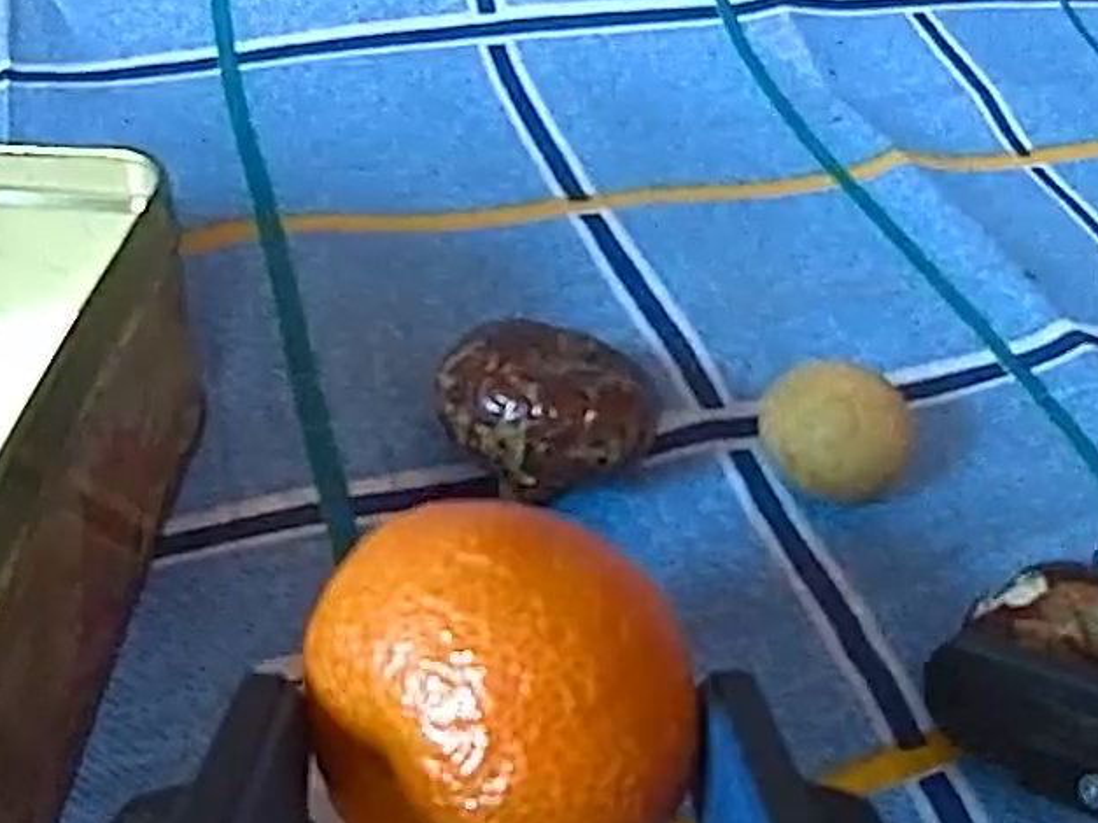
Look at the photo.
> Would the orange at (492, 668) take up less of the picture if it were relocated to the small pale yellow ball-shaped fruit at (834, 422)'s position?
yes
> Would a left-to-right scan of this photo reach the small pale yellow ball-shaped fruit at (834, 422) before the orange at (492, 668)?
no
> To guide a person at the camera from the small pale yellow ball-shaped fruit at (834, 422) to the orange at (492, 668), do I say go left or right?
left
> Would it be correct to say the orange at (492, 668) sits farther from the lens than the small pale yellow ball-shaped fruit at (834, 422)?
no
